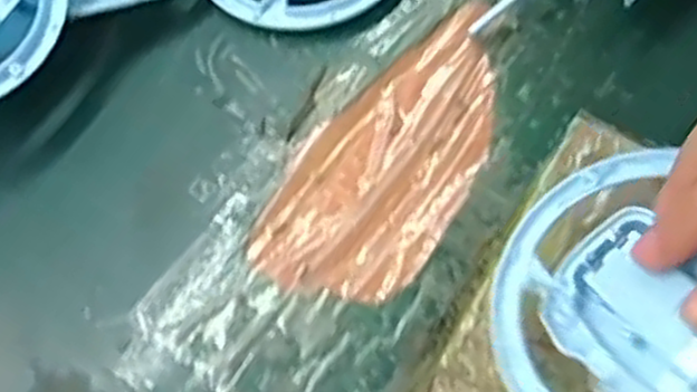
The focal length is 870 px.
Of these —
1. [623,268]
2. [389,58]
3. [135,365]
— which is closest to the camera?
[623,268]

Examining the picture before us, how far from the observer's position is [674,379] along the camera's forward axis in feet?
0.882

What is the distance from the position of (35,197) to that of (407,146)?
168 mm

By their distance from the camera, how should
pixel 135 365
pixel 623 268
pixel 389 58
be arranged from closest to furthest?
pixel 623 268 → pixel 135 365 → pixel 389 58

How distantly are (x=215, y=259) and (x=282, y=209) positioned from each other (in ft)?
0.109

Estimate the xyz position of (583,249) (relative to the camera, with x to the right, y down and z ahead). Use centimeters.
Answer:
(8.0, 1.8, 28.9)

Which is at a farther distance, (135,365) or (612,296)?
(135,365)

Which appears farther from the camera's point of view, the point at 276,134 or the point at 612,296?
the point at 276,134

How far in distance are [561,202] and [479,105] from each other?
0.289 ft

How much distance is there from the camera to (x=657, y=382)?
0.272 meters

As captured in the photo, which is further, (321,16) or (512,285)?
(321,16)

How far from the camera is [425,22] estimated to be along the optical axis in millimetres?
388

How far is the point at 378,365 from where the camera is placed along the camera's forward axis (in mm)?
336

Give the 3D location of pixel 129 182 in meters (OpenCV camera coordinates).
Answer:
(-0.093, -0.006, 0.386)

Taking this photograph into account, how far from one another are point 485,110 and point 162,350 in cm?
16.3

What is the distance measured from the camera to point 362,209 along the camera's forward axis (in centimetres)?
36.0

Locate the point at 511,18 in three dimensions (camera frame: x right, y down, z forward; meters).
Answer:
(0.073, -0.080, 0.384)

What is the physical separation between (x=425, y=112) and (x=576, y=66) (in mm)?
70

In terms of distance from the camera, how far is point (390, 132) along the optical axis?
0.373 metres

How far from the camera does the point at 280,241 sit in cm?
35.8

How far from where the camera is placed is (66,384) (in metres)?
0.346

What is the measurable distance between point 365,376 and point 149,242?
10.6 cm

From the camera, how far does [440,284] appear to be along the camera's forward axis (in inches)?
13.53
